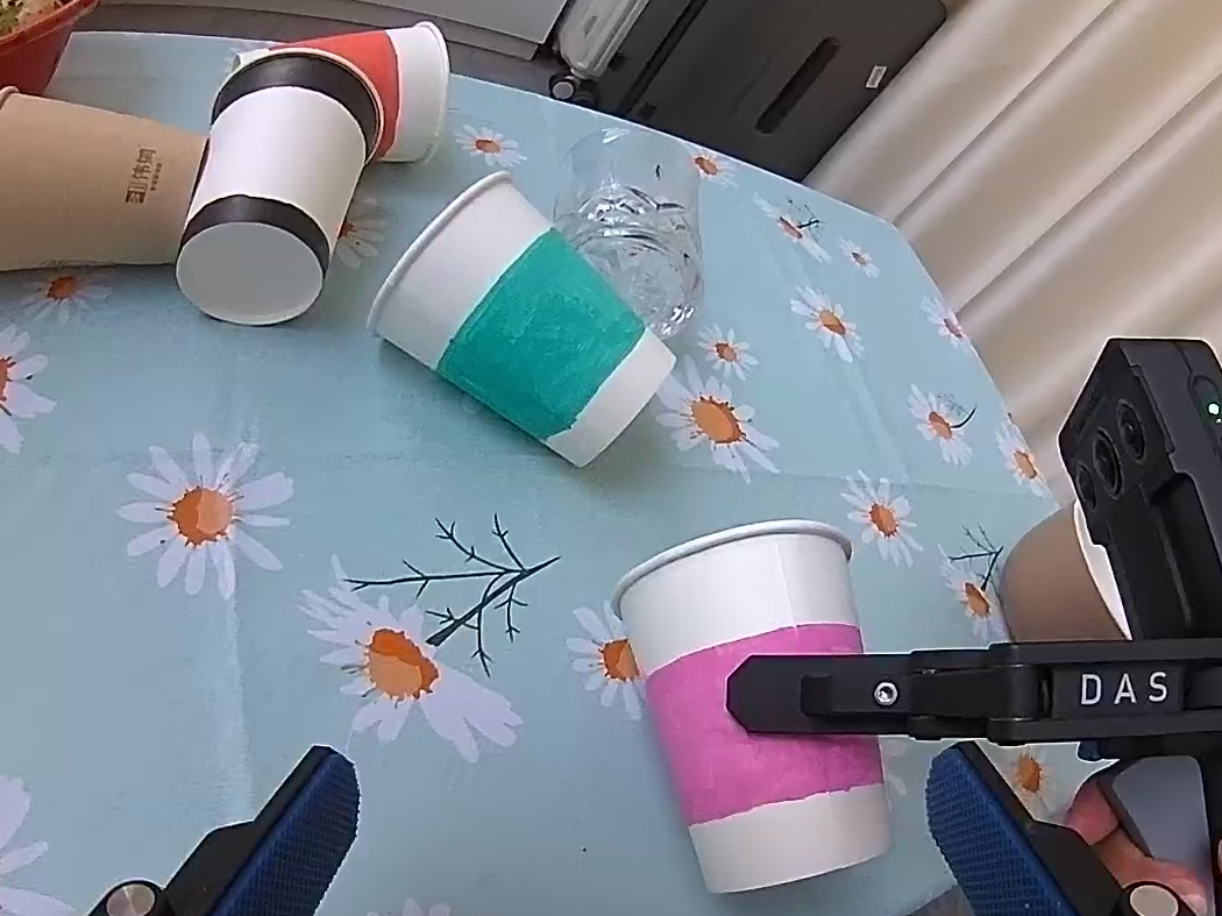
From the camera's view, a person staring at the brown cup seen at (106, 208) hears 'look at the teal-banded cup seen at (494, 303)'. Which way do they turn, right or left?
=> right
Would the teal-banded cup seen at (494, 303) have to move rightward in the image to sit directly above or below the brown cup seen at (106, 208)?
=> no
